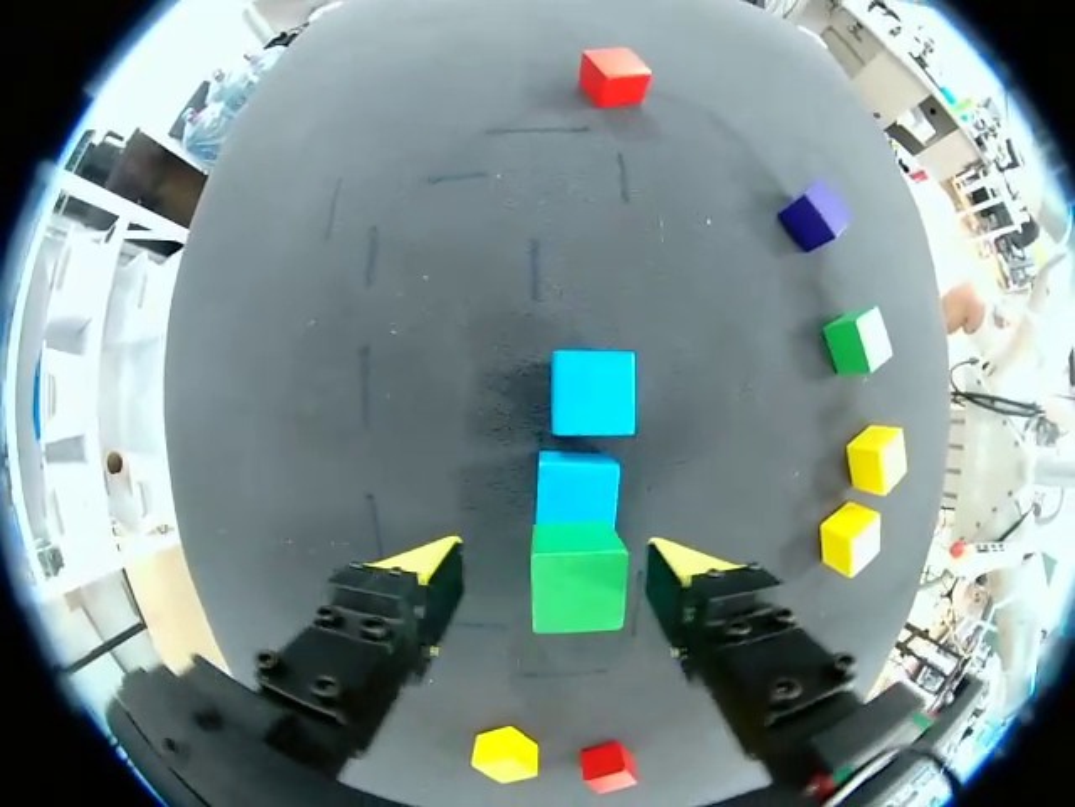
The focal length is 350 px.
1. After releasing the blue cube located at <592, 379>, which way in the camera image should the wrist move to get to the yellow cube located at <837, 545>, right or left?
Right.
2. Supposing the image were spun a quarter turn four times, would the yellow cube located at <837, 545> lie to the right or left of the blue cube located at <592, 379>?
Right.
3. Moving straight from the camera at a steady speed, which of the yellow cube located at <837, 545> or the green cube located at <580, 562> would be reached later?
The yellow cube.
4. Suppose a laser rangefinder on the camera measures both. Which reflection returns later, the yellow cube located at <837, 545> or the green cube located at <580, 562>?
The yellow cube.
